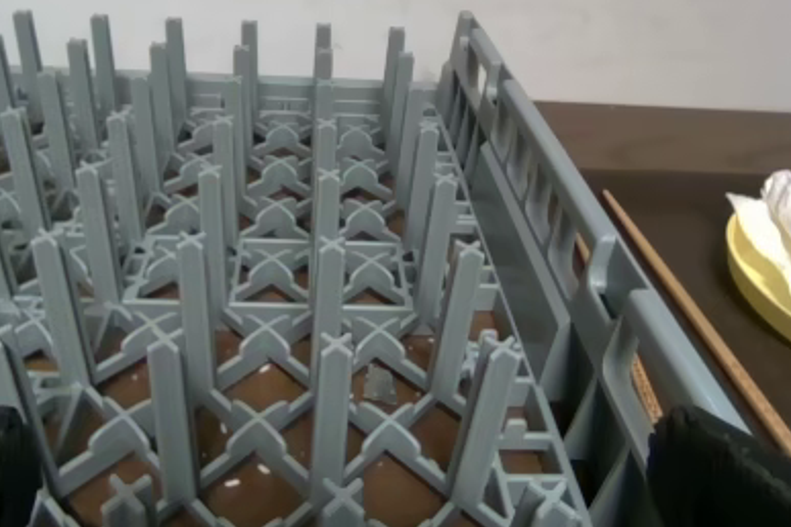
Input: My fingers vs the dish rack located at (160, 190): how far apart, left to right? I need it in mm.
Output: Left 110 mm.
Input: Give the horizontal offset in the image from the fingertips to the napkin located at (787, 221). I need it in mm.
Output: Right 274 mm.
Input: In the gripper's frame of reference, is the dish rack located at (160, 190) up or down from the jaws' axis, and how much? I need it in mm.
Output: Down 101 mm.
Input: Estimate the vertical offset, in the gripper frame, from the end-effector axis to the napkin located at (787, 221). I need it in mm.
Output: Down 110 mm.
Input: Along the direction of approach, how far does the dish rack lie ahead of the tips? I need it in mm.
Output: 307 mm.
